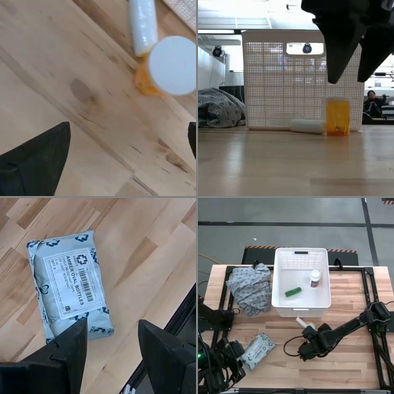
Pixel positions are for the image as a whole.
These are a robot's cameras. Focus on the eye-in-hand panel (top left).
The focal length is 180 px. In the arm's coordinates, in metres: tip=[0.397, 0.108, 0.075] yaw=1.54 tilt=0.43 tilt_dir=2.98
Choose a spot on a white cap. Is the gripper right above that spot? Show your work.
White cap: pixel (171, 68)
Spot straight below the gripper: (120, 121)
Gap right in the image ≈ 0.033 m
Gap up in the image ≈ 0.042 m
Image right, in the arm's axes = (cos(yaw), sin(yaw)) = (cos(1.54), sin(1.54)) = (0.031, 1.000)
Image up, in the arm's axes = (-sin(yaw), cos(yaw)) = (-1.000, 0.031)
Move = gap right × image right + gap up × image up = 0.033 × (0.031, 1.000) + 0.042 × (-1.000, 0.031) = (-0.041, 0.034) m
Target = tip + move = (0.397, 0.108) + (-0.041, 0.034) = (0.356, 0.142) m
Length of the move = √((-0.041)² + 0.034²) = 0.053 m
Lined up (within 0.02 m)? 0.053 ≥ 0.02, so no
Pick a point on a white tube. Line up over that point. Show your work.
White tube: pixel (141, 24)
Spot straight below the gripper: (120, 121)
Gap right in the image ≈ 0.019 m
Gap up in the image ≈ 0.098 m
Image right, in the arm's axes = (cos(yaw), sin(yaw)) = (cos(1.54), sin(1.54)) = (0.031, 1.000)
Image up, in the arm's axes = (-sin(yaw), cos(yaw)) = (-1.000, 0.031)
Move = gap right × image right + gap up × image up = 0.019 × (0.031, 1.000) + 0.098 × (-1.000, 0.031) = (-0.097, 0.022) m
Target = tip + move = (0.397, 0.108) + (-0.097, 0.022) = (0.300, 0.130) m
Length of the move = √((-0.097)² + 0.022²) = 0.099 m
Lined up before the move (within 0.02 m)? 0.099 ≥ 0.02, so no
